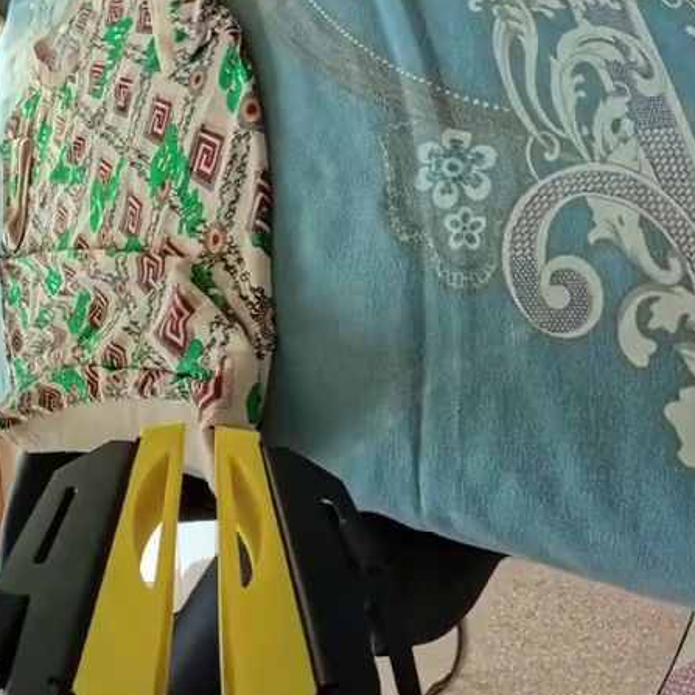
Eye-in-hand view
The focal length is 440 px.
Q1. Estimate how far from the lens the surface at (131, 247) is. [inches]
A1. 13.5 inches

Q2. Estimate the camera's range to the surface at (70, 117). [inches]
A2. 16.6 inches

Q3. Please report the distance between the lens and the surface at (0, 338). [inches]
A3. 22.3 inches

